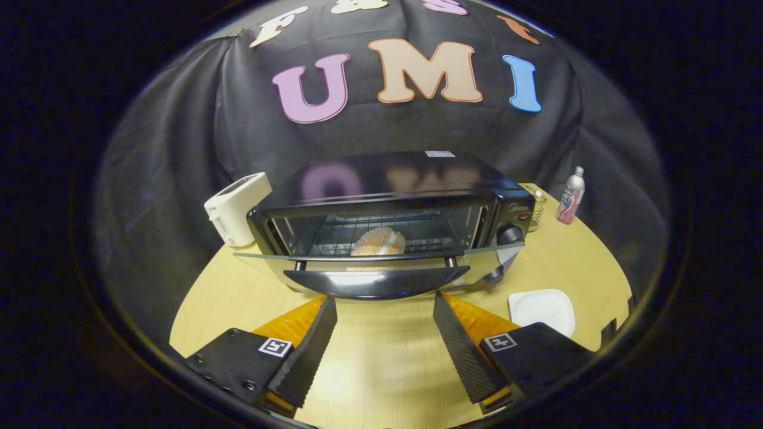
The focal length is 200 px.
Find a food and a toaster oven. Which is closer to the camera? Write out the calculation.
Food: pixel (382, 242), depth ≈ 23.8 cm
Toaster oven: pixel (433, 194), depth ≈ 18.4 cm
Depths: 18.4 < 23.8
Closer: toaster oven
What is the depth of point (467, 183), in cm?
20.2
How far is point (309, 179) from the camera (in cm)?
25.8
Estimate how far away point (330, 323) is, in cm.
11.8
